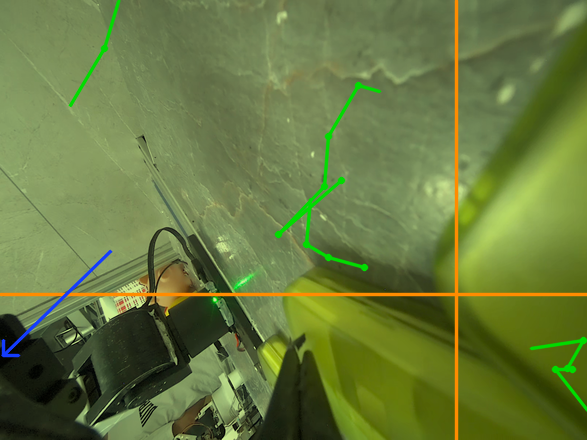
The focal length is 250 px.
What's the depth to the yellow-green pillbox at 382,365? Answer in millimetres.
It's 64 mm away.
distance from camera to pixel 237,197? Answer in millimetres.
Pixel 237,197 sits about 162 mm away.
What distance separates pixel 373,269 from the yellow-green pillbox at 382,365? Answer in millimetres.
approx 28 mm
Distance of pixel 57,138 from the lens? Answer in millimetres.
382 mm from the camera.
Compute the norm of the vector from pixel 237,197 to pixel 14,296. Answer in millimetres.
roughly 583 mm
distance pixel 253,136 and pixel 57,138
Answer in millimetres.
About 434 mm apart.
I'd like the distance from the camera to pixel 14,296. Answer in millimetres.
It's about 470 mm away.
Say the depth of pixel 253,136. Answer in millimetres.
Roughly 114 mm.
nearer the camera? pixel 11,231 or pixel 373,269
It looks like pixel 373,269 is nearer.
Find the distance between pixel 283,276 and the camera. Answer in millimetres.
Approximately 152 mm.
